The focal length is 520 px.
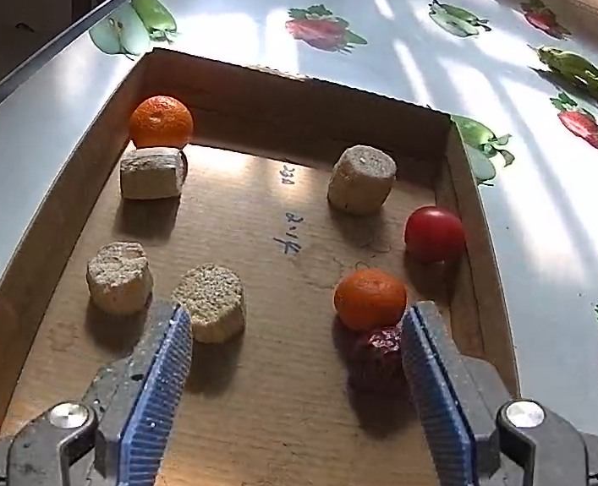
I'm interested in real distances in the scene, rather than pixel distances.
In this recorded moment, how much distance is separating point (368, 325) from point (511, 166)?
0.204 m

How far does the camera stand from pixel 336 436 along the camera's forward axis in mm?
203

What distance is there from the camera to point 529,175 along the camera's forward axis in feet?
1.161

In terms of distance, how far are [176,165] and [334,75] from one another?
0.183 m

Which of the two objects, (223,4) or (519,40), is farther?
(519,40)

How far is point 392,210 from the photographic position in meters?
0.296

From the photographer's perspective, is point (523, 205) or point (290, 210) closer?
point (290, 210)

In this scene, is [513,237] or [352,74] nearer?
[513,237]

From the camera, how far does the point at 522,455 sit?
0.244ft

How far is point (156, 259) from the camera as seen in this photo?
0.786ft

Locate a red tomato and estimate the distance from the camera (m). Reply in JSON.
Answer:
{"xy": [433, 232], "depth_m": 0.261}

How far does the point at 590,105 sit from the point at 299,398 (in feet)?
1.458

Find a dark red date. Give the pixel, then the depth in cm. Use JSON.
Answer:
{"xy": [376, 352], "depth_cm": 21.1}

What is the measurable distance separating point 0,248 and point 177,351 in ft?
0.532

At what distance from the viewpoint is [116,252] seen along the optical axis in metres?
0.215

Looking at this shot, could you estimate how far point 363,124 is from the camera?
12.44 inches

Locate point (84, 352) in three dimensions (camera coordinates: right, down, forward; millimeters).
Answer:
(-89, 48, 202)

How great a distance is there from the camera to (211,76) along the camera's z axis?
301 millimetres

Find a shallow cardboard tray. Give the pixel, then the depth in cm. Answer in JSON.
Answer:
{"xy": [51, 217], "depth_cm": 21.1}

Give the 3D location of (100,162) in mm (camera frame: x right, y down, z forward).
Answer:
(-103, -40, 254)
